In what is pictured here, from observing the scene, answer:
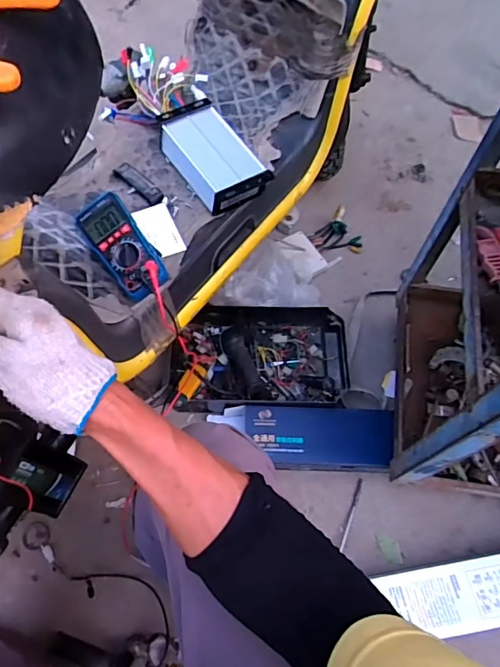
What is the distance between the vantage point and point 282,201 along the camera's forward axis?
0.852m

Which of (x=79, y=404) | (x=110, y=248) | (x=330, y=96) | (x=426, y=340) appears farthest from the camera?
(x=426, y=340)

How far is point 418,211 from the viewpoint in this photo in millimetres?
1174

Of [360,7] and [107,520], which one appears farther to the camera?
[107,520]

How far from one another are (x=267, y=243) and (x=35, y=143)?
0.745m

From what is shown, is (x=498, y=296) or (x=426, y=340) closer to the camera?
(x=498, y=296)

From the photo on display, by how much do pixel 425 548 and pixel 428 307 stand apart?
1.470 ft

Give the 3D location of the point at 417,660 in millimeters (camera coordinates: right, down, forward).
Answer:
(101, 199, 285)

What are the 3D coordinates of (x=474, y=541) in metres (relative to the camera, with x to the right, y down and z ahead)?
(0.412, 0.388, 0.896)

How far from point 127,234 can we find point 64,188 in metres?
0.161

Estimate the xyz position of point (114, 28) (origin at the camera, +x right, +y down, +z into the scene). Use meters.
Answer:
(-0.391, -0.862, 1.399)

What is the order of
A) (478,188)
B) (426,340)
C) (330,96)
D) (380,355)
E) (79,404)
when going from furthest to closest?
(380,355) > (426,340) > (330,96) > (478,188) > (79,404)

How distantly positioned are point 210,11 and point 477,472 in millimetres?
881

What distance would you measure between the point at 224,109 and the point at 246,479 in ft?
2.164

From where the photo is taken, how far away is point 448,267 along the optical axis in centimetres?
105.4

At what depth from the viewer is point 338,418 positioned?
2.952ft

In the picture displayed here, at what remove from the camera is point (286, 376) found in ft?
3.150

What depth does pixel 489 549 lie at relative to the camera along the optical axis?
35.50 inches

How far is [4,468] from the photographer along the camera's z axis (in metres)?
0.515

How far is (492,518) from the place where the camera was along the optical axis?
911 millimetres

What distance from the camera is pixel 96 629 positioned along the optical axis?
762 millimetres

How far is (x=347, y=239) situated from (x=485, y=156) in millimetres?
461
